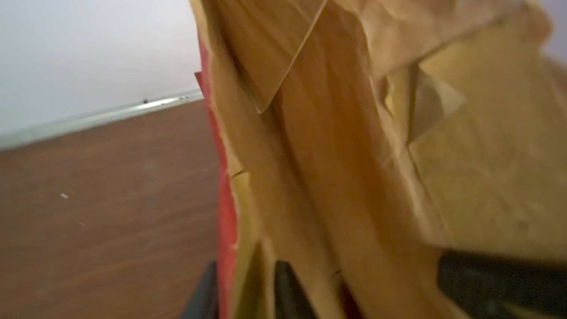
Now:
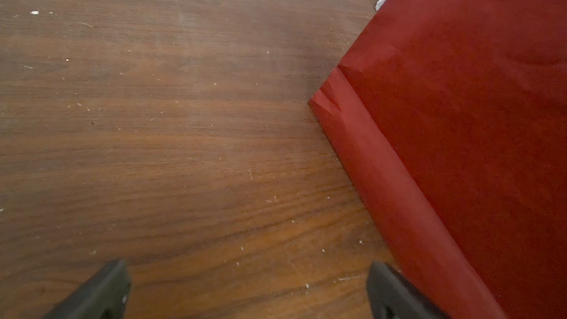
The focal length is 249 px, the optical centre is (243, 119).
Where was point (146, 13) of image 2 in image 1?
[125, 170]
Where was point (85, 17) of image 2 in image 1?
[90, 188]
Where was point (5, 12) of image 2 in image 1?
[50, 201]
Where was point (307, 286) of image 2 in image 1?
out of view
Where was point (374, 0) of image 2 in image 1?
hidden
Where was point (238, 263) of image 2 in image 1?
out of view
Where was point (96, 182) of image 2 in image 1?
[99, 300]
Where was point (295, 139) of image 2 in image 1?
hidden
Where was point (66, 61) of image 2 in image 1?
[81, 225]
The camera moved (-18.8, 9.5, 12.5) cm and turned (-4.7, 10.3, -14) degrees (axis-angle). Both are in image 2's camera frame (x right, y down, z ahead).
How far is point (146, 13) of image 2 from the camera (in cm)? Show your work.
Match in image 1: (125, 170)
Lens distortion: small, but non-square pixels can throw off triangulation
Estimated depth ≈ 27.4 cm
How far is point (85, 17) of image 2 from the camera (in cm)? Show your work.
Match in image 1: (90, 188)
Lens distortion: small, but non-square pixels can throw off triangulation
Estimated depth ≈ 24.5 cm
